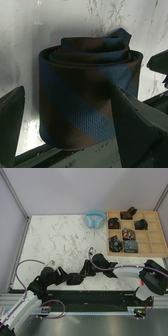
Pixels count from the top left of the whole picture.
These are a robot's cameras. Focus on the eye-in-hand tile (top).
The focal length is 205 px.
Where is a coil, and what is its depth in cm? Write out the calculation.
Position in the image: (87, 95)
Opposite edges: (90, 37), (91, 145)
Apparent size = sqrt((91 - 90)**2 + (145 - 37)**2) = 108 px
True size ~ 8.2 cm
Distance = focal length * true size / apparent size = 205 * 8.2 / 108 = 15.6 cm
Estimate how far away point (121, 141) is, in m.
0.115
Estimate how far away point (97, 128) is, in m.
0.151
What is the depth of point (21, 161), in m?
0.188
